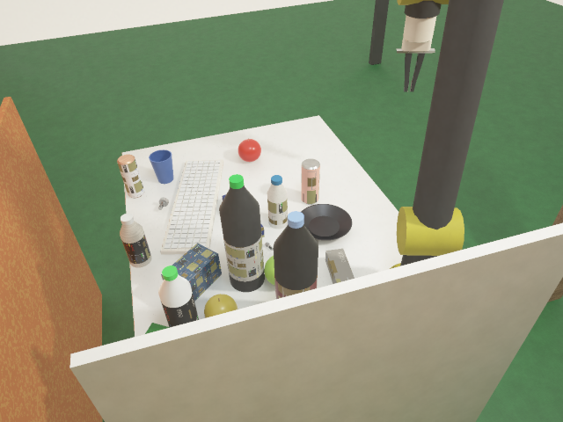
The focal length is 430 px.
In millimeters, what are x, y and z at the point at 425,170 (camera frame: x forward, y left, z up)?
(825, -269, 75)

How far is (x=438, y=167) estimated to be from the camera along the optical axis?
0.80 metres

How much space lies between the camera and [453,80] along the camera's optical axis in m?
0.72

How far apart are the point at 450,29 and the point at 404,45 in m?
0.38

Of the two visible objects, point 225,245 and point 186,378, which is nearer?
point 186,378

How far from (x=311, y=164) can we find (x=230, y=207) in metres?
0.40

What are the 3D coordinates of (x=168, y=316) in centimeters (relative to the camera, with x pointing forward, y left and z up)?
(91.6, 24.1, -22.6)

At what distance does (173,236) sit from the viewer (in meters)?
1.19

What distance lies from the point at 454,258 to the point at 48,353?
3.563 feet

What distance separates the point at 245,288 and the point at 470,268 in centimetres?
54.1

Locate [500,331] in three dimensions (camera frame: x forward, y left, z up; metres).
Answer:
(0.841, -0.417, -0.231)

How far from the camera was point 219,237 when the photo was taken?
3.942 feet

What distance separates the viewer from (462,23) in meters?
0.67

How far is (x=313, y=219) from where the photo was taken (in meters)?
1.25

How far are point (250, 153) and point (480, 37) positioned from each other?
0.86 meters

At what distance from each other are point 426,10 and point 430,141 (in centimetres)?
36.6

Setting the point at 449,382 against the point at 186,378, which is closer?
the point at 186,378

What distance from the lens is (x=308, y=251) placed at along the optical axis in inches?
31.94

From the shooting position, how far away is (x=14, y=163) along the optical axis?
1.23 m

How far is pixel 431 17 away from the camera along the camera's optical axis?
0.98 m
